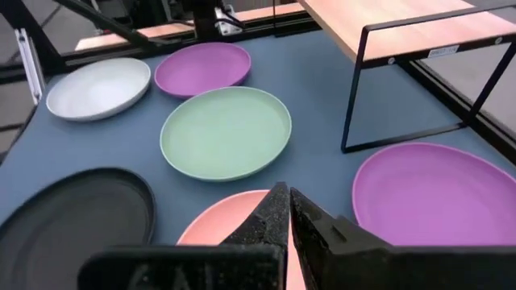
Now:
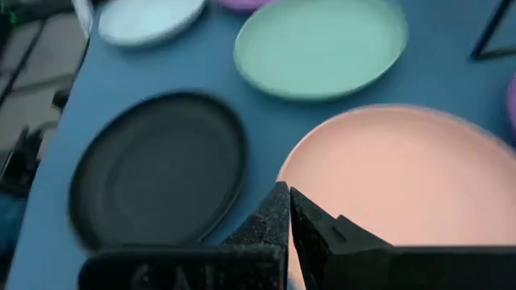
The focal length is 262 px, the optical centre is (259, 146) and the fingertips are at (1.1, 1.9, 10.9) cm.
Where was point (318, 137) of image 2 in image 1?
[219, 209]
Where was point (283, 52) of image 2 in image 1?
[202, 137]
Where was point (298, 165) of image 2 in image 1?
[199, 230]
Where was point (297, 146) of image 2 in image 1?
[200, 215]
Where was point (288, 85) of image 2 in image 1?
[201, 167]
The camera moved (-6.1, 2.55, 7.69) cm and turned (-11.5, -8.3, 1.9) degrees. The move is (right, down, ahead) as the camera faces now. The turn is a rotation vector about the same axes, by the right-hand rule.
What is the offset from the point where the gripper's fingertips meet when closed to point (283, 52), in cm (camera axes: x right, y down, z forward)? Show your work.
Match in image 1: (202, 137)
Lens distortion: small
With the camera's turn undone = (202, 137) rotated by (11.5, 8.3, -1.9) degrees = (239, 85)
Shift in x = 239 − 283 = -44 px
Pixels from centre = 239 − 259 = -20 px
Depth = (focal length × move right − pixels from centre × move ahead) / shift = (262 × (-6.1) − (-20) × 7.69) / (-44) = (-1598.2 − (-153.8)) / (-44) = -1444.4 / (-44) = 32.8 cm
Right of the camera = (x − centre x) × depth / focal length = (283 − 259) × 32.8 / 262 = 3.0 cm
Down from the camera = (y − centre y) × depth / focal length = (52 − 146) × 32.8 / 262 = -11.8 cm
From the fingertips = (right, down, depth) − fingertips = (3.0, -11.8, 32.8) − (1.1, 1.9, 10.9) = (1.9, -13.7, 21.9) cm
Would closing now pinch that exact spot? no
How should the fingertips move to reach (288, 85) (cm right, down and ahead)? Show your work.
Match in image 1: (201, 167)
Lens distortion: small
With the camera's turn undone = (201, 167) rotated by (11.5, 8.3, -1.9) degrees = (240, 116)
Shift in x = 240 − 288 = -48 px
Pixels from centre = 240 − 259 = -19 px
Depth = (focal length × move right − pixels from centre × move ahead) / shift = (262 × (-6.1) − (-19) × 7.69) / (-48) = (-1598.2 − (-146.11)) / (-48) = -1452.09 / (-48) = 30.3 cm
Right of the camera = (x − centre x) × depth / focal length = (288 − 259) × 30.3 / 262 = 3.4 cm
Down from the camera = (y − centre y) × depth / focal length = (85 − 146) × 30.3 / 262 = -7.1 cm
From the fingertips = (right, down, depth) − fingertips = (3.4, -7.1, 30.3) − (1.1, 1.9, 10.9) = (2.3, -9.0, 19.4) cm
Would closing now pinch that exact spot? no
